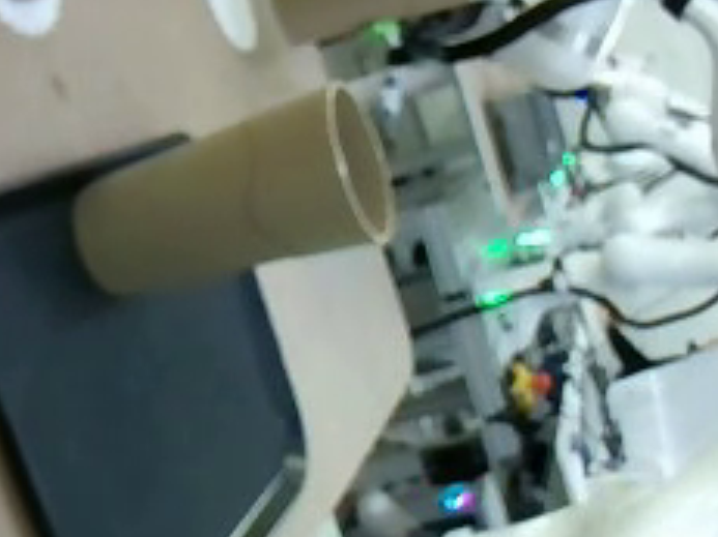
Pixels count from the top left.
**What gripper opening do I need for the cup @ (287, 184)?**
A grasp on the cup @ (287, 184) requires a jaw opening of about 0.071 m.

